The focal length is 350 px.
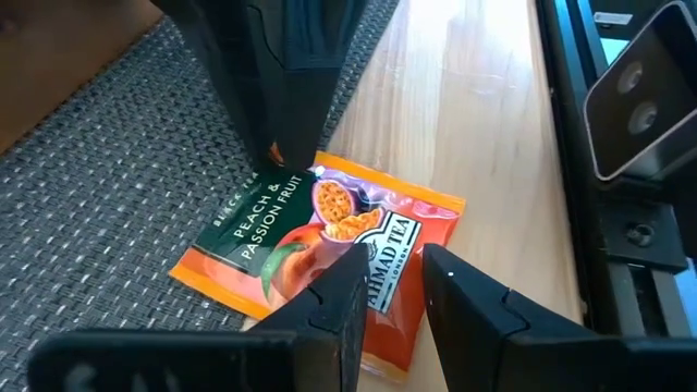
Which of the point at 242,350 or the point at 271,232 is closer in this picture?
the point at 242,350

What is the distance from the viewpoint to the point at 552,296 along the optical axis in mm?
112

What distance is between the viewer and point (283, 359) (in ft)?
0.113

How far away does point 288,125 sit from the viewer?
11.8 cm

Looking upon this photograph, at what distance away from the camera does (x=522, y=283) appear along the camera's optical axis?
0.114m

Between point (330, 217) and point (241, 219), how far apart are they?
3.0 centimetres

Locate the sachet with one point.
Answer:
(328, 256)

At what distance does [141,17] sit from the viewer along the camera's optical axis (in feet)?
0.561

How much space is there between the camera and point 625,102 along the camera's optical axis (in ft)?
0.379

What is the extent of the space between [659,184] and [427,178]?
72 mm

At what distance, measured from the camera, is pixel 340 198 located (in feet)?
0.408

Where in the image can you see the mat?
[121,175]

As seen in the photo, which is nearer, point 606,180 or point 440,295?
point 440,295

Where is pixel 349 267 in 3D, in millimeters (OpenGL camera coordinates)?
(-1, -16, -87)

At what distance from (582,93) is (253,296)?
145 mm

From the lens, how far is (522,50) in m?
0.167

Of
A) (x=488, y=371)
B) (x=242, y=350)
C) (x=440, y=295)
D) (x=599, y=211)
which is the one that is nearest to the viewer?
(x=242, y=350)

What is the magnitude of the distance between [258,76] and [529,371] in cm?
9.9

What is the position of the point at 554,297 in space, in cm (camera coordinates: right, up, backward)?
(6.5, -3.1, -11.2)
